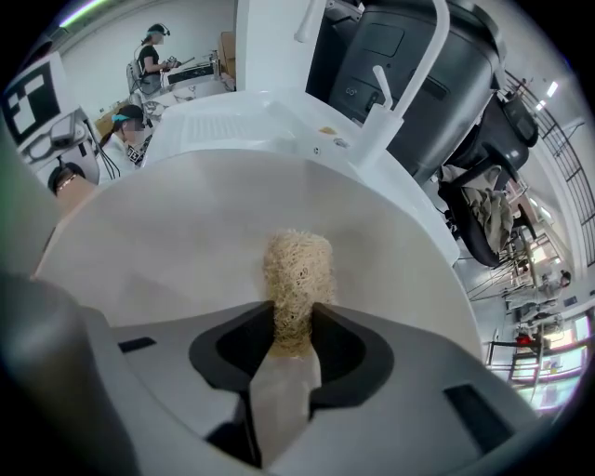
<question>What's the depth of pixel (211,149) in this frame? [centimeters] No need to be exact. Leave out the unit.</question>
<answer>26</answer>
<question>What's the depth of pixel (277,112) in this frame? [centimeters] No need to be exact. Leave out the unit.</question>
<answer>36</answer>
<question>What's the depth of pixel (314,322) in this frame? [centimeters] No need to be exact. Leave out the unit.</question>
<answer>9</answer>
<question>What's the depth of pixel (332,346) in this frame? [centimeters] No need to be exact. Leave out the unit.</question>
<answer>7</answer>
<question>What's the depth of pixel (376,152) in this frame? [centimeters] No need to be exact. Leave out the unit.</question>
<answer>21</answer>
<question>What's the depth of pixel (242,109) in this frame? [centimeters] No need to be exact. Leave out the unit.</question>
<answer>35</answer>
